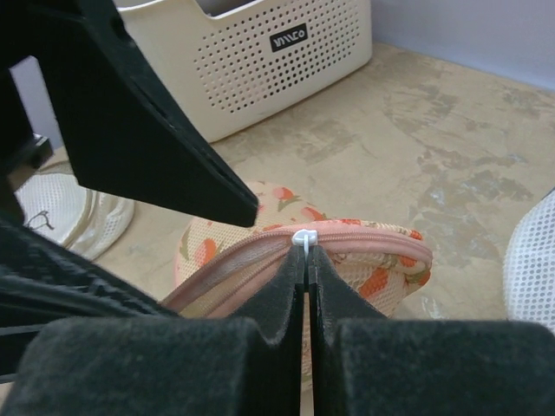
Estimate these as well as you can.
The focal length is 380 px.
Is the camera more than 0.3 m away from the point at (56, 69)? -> no
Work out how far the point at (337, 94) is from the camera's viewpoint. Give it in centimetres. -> 56.7 cm
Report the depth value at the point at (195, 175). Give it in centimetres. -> 14.0 cm
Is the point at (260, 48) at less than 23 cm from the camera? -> no
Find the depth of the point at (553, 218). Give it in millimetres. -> 240 mm
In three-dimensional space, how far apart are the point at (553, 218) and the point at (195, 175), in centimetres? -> 24.2 cm
